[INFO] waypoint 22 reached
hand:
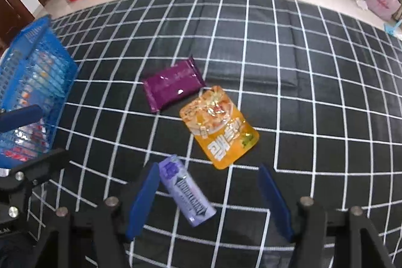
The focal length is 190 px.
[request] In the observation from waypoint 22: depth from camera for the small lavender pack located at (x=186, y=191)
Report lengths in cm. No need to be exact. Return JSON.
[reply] {"estimate_cm": 18}
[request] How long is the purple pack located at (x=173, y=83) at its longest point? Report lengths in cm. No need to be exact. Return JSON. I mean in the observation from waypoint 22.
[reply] {"estimate_cm": 8}
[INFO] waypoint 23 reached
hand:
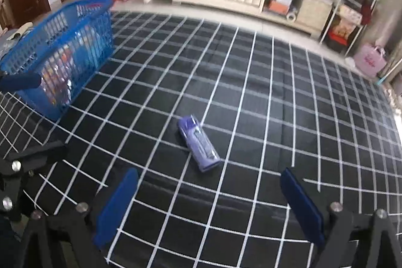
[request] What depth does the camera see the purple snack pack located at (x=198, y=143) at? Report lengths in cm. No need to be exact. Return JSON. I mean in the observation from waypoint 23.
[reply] {"estimate_cm": 25}
